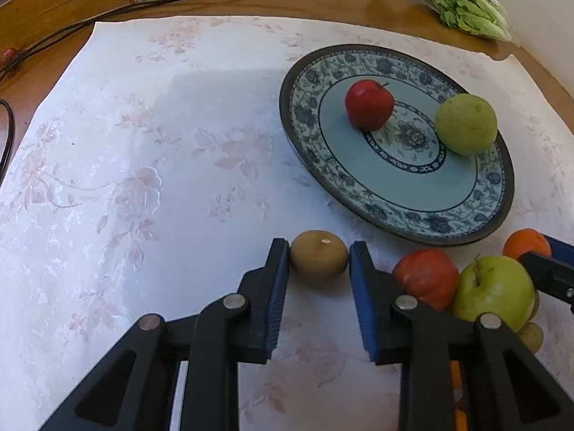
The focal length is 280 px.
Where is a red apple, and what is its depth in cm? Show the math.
Location: (369, 103)
Endpoints: (345, 100), (393, 109)
Size in pixels = sqrt((393 - 345)^2 + (109 - 100)^2) = 49 px
Physical size ≈ 3.0 cm
Depth = focal length * physical size / size in pixels = 280 * 3.0 / 49 = 17.1 cm
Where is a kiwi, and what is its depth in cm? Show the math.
Location: (318, 255)
Endpoints: (290, 255), (347, 255)
Size in pixels = 347 - 290 = 57 px
Physical size ≈ 2.4 cm
Depth = focal length * physical size / size in pixels = 280 * 2.4 / 57 = 11.8 cm
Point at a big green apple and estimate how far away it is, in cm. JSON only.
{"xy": [494, 284], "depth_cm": 10.1}
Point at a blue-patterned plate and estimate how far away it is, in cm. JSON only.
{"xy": [395, 176], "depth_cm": 16.6}
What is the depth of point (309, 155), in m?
0.147
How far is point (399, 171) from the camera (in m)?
0.169
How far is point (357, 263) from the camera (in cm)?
10.4
